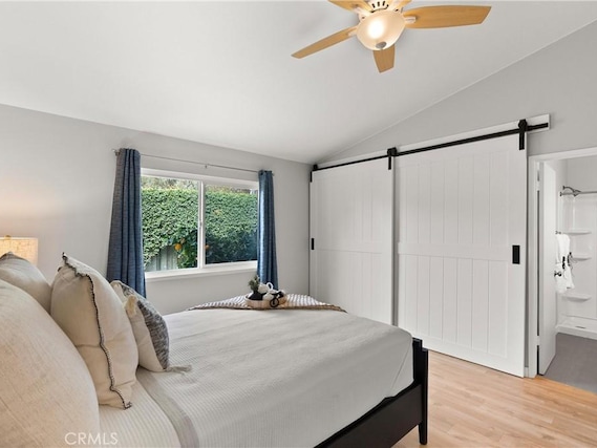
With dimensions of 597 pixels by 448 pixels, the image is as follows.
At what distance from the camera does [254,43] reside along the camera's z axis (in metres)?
2.39

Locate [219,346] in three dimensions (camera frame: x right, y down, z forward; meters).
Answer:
(-0.41, 0.64, 1.69)

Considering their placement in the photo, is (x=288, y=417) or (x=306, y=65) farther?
(x=306, y=65)

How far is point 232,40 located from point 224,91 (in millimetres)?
616

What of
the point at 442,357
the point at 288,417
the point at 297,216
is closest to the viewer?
the point at 288,417

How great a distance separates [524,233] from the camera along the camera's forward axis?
9.28 ft

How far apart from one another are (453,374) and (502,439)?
36.6 inches

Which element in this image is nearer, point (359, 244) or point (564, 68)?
point (564, 68)

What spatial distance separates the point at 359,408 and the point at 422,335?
2.32m

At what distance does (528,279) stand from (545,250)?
0.32 meters

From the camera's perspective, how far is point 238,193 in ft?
14.1

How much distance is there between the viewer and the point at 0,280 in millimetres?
1027

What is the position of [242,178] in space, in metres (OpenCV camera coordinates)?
(-0.71, -0.58, 4.16)

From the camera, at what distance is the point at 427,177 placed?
3.53m

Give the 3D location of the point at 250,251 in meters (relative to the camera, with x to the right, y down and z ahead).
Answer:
(-0.65, 0.37, 4.39)

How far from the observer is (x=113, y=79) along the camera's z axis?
255 cm

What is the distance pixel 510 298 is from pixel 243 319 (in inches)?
94.9

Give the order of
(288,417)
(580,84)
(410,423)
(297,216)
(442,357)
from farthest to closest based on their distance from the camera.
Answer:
(297,216)
(442,357)
(580,84)
(410,423)
(288,417)

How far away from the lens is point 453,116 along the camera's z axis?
3368 millimetres

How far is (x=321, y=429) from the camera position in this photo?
1.36m

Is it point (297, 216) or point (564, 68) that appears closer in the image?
point (564, 68)

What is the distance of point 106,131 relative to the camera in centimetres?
315

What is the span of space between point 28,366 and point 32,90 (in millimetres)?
2686
